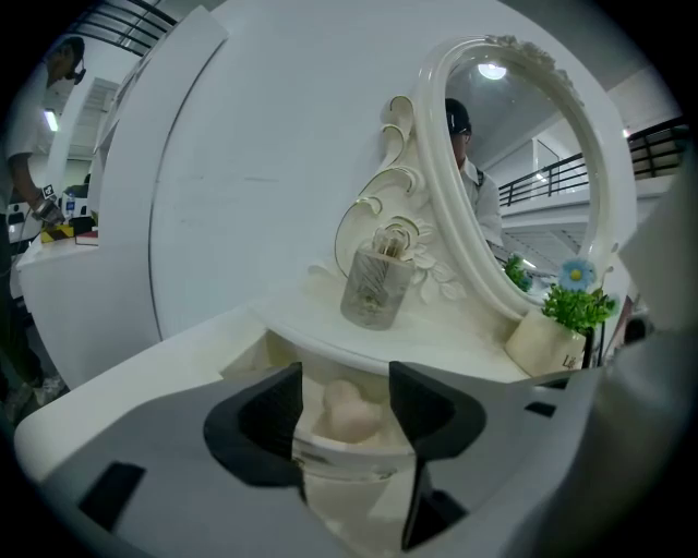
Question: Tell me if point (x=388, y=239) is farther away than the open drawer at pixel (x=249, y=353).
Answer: yep

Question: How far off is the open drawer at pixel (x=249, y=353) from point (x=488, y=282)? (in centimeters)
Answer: approx. 30.7 centimeters

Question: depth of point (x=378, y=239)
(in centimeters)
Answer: approx. 16.9 centimeters

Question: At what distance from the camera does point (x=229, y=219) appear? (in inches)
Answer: approx. 12.9 inches

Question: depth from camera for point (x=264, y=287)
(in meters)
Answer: approx. 0.335 meters

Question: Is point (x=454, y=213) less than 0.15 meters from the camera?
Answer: nope

